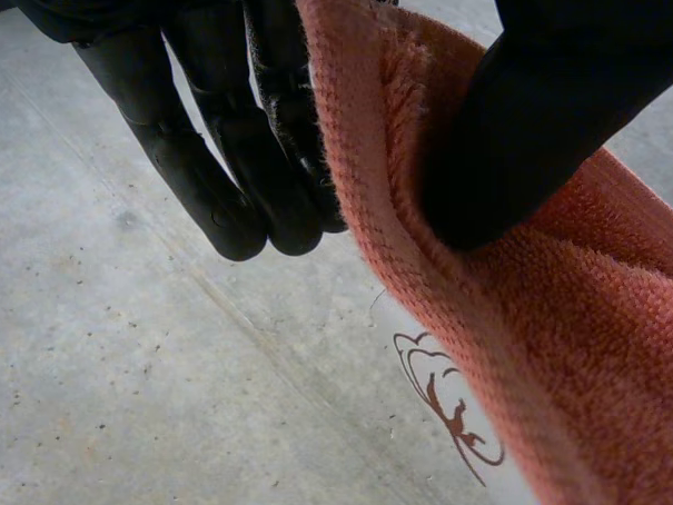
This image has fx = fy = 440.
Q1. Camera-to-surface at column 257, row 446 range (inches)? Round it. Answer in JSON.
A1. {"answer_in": 28}

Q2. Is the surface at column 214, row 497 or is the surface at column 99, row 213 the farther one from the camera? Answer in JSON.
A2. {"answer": "surface at column 99, row 213"}

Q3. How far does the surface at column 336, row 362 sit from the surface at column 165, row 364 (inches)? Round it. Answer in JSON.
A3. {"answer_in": 12}

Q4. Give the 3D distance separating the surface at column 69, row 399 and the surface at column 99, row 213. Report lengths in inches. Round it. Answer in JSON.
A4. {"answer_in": 15}

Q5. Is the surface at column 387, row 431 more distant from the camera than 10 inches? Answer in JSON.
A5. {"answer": true}

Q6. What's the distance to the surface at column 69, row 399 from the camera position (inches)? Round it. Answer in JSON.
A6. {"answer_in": 29}

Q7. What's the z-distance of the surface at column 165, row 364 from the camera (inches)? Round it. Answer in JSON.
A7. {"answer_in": 30}

